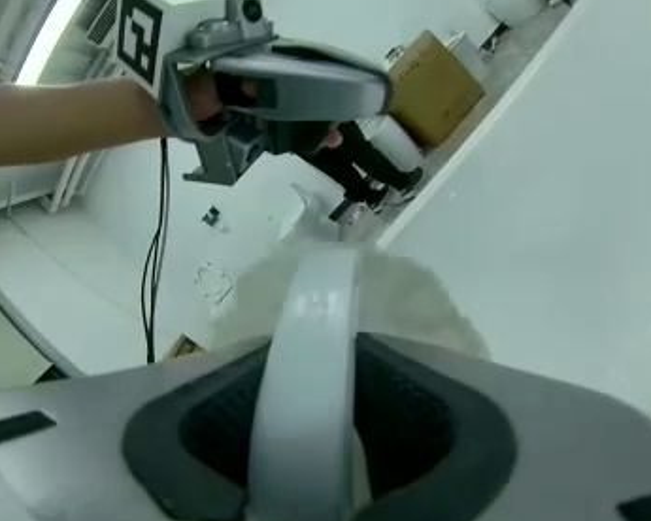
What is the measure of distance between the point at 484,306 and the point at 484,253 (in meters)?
0.059

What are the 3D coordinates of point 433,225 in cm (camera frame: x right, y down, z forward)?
(12.0, -3.6, 30.6)

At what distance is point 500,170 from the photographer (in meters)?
0.274

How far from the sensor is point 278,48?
0.561 ft

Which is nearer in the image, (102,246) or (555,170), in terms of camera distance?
(555,170)

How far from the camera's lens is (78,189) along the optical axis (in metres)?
2.642

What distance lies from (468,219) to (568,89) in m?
0.202

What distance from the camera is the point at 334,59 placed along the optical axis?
16.4cm

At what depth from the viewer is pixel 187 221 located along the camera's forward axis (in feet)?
9.240

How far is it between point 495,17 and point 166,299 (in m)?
4.555

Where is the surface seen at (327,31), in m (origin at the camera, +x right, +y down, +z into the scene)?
(0.012, -2.069, 2.067)

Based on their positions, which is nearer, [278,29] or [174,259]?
[278,29]

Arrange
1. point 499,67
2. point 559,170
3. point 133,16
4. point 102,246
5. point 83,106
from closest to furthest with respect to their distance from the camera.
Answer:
point 133,16
point 83,106
point 559,170
point 499,67
point 102,246

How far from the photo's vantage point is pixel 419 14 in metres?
1.971

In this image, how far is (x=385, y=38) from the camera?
6.843ft

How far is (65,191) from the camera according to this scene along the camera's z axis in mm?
2445

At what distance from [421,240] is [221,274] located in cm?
286.7

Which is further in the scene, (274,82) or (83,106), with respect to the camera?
(83,106)

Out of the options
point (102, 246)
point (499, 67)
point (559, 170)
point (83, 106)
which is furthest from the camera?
point (102, 246)

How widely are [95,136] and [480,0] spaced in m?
3.401

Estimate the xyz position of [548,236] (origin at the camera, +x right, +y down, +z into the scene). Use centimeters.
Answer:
(24.7, -1.5, 27.2)

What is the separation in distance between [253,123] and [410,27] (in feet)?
9.395

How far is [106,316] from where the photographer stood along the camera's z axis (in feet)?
7.756
